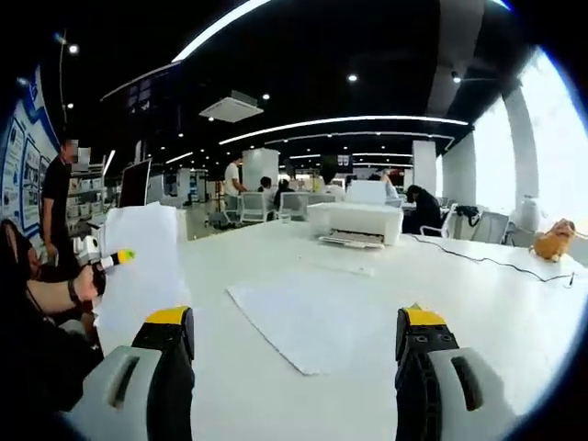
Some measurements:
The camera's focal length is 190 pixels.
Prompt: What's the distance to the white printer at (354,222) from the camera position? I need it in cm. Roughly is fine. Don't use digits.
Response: Eighty centimetres

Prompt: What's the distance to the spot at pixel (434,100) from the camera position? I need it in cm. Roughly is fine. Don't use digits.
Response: Two hundred twenty-four centimetres

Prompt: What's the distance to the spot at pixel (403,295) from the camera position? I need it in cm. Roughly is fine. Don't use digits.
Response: Thirty-six centimetres

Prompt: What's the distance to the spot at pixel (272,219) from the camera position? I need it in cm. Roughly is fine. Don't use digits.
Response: Three hundred twenty-five centimetres

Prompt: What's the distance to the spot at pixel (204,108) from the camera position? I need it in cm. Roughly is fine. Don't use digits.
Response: Two hundred eighty-four centimetres

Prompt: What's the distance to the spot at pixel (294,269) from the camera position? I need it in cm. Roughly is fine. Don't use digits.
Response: Fifty-three centimetres

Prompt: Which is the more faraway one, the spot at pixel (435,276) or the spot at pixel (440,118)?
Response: The spot at pixel (440,118)

